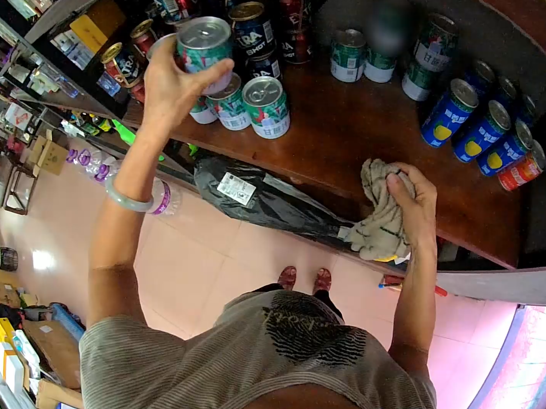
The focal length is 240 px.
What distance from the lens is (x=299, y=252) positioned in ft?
4.35

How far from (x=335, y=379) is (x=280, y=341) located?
0.08 meters

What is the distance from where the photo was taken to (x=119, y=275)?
0.24 metres

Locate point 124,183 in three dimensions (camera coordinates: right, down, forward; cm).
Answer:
(-16.1, -2.3, 22.0)

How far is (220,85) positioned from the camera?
10.99 inches

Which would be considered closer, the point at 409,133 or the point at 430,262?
the point at 430,262

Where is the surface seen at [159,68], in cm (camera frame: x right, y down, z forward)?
(-12.0, -14.6, 20.0)

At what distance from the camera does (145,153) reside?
21.3 cm

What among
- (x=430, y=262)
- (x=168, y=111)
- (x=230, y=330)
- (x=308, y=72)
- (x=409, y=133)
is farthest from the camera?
(x=308, y=72)

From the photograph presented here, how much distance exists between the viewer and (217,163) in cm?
87.9

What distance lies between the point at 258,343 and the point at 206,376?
3.23 inches

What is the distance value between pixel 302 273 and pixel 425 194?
109.4 cm

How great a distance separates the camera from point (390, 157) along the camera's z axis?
38.3 centimetres

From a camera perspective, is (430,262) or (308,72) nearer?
(430,262)

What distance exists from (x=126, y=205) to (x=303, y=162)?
290mm

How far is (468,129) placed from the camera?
0.28m

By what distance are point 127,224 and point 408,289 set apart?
40.6 cm

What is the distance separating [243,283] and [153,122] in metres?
1.19

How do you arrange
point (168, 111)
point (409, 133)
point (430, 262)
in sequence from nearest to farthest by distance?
point (168, 111) < point (430, 262) < point (409, 133)

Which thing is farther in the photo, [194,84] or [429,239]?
[429,239]

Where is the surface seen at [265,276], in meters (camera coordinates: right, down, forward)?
(-0.042, 0.405, 1.277)

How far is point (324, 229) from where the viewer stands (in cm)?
78.5

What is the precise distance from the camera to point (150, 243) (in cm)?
144.1
